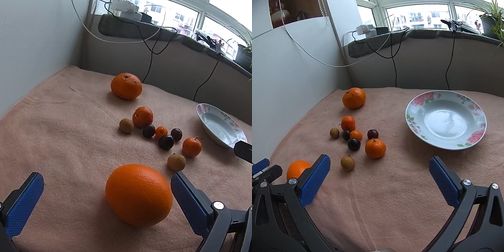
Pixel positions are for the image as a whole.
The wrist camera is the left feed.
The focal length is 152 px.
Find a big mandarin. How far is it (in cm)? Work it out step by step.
Pixel: (126, 86)
Edge pixels: (112, 79), (141, 92)
Apparent size = √((141 - 112)² + (92 - 79)²) = 32 px
True size ≈ 7.4 cm
Distance from the camera = focal length · true size / apparent size = 152 · 7.4 / 32 = 35.1 cm
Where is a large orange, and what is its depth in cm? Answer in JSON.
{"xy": [139, 194], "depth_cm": 12.4}
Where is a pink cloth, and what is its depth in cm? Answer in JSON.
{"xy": [60, 143], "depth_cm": 22.1}
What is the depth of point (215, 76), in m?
0.49
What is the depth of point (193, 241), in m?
0.13
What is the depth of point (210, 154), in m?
0.26
